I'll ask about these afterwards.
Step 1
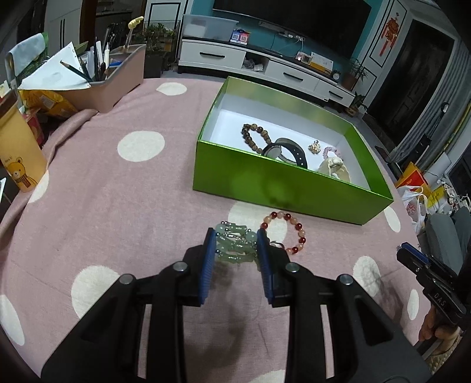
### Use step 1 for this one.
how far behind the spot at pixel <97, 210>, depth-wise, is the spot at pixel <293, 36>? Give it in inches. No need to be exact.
48 inches

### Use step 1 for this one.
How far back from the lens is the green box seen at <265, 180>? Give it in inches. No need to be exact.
7 inches

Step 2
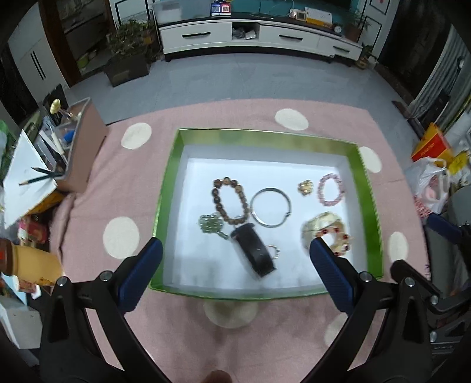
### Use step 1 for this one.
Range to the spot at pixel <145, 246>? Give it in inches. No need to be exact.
6 inches

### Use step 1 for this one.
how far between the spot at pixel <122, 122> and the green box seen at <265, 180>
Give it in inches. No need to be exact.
10 inches

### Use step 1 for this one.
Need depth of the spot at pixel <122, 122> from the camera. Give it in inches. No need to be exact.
10 inches

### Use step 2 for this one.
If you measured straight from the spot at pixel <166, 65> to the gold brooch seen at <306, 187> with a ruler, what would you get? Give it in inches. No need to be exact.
65 inches

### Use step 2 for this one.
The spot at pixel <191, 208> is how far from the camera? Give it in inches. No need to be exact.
10 inches

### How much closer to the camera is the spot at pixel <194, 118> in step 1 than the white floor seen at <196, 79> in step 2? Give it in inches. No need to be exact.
33 inches

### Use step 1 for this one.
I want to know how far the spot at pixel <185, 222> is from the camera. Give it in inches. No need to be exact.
7 inches

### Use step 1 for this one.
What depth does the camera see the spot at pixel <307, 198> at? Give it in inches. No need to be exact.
8 inches

